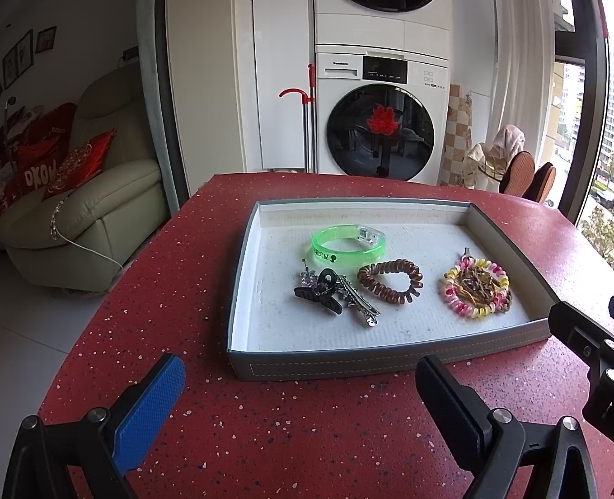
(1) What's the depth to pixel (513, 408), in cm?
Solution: 14.0 cm
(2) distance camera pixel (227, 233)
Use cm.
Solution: 34.5 cm
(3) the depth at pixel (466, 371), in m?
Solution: 0.173 m
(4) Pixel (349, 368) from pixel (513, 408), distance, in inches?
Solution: 5.4 in
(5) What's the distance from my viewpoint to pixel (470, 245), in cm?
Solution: 30.7 cm
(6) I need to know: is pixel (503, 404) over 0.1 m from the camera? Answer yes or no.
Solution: Yes
